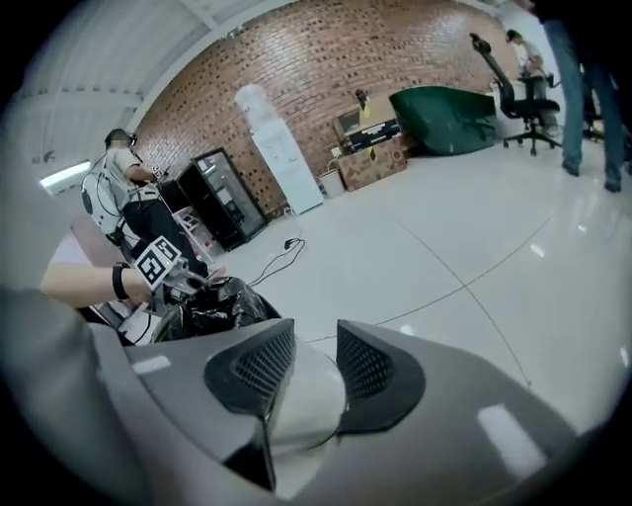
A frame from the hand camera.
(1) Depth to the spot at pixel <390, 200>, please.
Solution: 84.4 centimeters
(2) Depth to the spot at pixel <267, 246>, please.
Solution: 117.3 centimeters
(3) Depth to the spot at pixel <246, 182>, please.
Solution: 162.9 centimeters
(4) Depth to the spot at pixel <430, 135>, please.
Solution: 103.3 centimeters
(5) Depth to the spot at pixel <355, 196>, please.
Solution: 118.2 centimeters
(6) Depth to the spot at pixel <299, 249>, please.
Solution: 86.0 centimeters
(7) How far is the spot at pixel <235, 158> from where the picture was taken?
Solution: 146.3 centimeters
